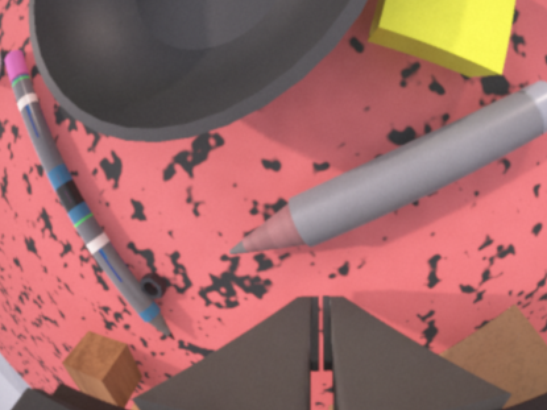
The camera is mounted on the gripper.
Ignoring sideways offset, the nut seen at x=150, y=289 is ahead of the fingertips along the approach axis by 9 mm.
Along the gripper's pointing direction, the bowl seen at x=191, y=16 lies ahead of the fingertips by 9 mm.
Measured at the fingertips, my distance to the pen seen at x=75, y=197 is 100 mm.
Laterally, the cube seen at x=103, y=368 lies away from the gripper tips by 103 mm to the left.
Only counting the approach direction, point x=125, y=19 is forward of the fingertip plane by 6 mm.
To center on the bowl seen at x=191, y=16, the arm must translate left.
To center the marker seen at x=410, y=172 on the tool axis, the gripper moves 23 mm to the right and 45 mm up.
